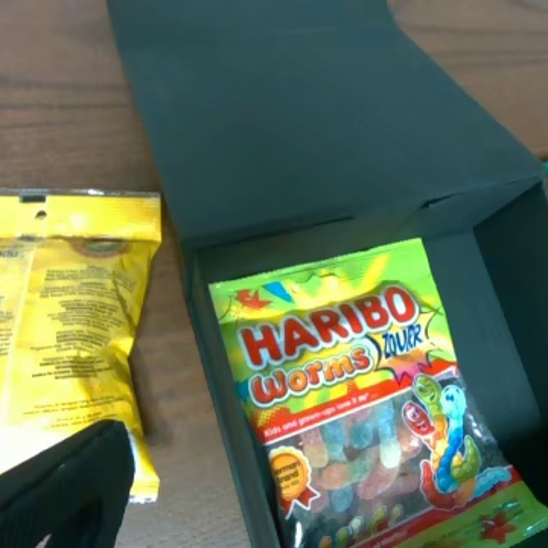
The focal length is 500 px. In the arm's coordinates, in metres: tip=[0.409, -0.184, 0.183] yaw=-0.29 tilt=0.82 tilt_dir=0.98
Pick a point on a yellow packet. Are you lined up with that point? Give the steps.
Yellow packet: pixel (35, 256)
Going straight down, the gripper lands at: (256, 441)
Error right in the image ≈ -0.104 m
Error up in the image ≈ 0.084 m
Image right, in the arm's axes = (cos(yaw), sin(yaw)) = (cos(-0.29), sin(-0.29)) = (0.958, -0.286)
Image up, in the arm's axes = (-sin(yaw), cos(yaw)) = (0.286, 0.958)
Move = error right × image right + error up × image up = -0.104 × (0.958, -0.286) + 0.084 × (0.286, 0.958) = (-0.076, 0.110) m
Goal = tip + move = (0.409, -0.184) + (-0.076, 0.110) = (0.333, -0.074) m
Length of the move = √((-0.076)² + 0.110²) = 0.134 m
Lined up (within 0.02 m)? 0.134 ≥ 0.02, so no
